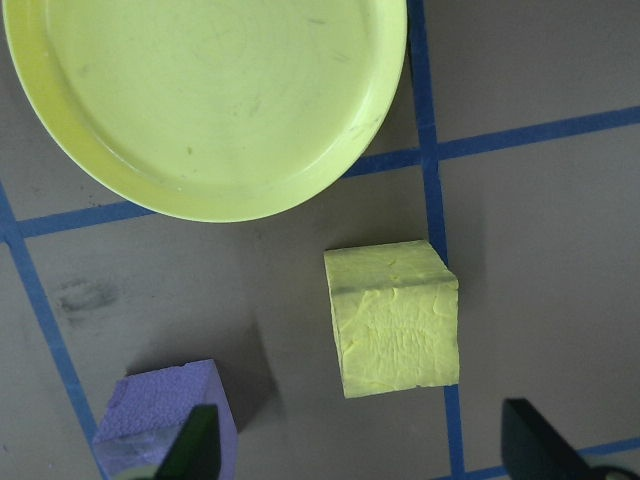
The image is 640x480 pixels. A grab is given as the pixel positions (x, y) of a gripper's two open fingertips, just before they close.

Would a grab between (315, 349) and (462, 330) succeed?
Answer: Yes

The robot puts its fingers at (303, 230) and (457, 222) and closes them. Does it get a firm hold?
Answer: No

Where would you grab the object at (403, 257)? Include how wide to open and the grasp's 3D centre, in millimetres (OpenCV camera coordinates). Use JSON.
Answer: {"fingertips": [[313, 321], [458, 303]], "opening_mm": 81, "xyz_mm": [35, 40, 255]}

